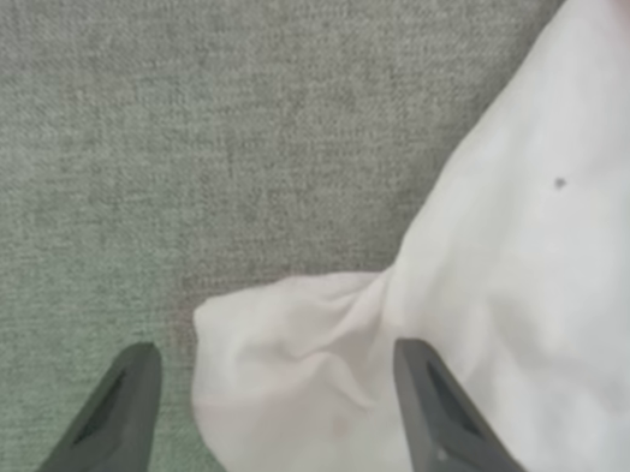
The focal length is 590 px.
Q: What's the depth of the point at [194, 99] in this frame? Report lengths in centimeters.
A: About 11.2 cm
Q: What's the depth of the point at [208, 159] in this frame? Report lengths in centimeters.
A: About 11.2 cm
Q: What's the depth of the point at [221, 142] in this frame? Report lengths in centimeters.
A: About 11.2 cm
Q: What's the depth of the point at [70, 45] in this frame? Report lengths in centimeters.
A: About 11.3 cm
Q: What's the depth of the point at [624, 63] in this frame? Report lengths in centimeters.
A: About 10.3 cm
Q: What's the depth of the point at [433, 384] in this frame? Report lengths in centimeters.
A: About 8.9 cm
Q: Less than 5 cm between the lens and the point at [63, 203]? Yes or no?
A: No
